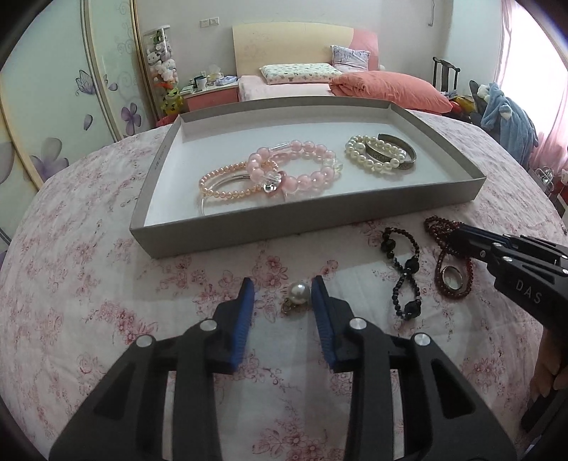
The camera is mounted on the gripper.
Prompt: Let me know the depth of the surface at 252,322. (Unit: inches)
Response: ~4.5 inches

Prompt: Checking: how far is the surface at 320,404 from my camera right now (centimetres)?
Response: ~8.5 centimetres

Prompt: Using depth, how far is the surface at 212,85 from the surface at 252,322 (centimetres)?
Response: ~199.0 centimetres

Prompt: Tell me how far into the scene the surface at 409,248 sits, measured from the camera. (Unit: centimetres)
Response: ~14.3 centimetres

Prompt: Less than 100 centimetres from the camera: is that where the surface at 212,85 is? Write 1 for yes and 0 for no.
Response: 0

